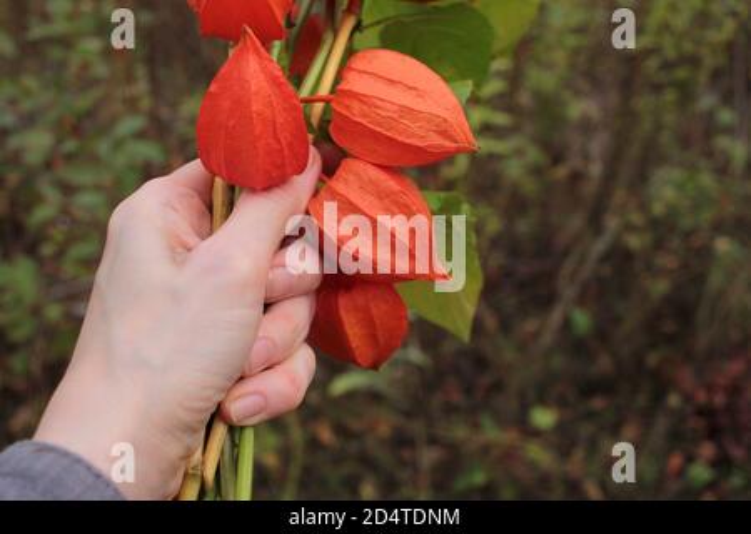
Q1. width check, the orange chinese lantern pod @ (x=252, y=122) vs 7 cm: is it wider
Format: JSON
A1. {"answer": false}

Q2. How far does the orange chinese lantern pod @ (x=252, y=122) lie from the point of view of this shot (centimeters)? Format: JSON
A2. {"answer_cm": 44.4}

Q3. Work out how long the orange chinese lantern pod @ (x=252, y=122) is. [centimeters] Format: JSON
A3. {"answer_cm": 5.3}

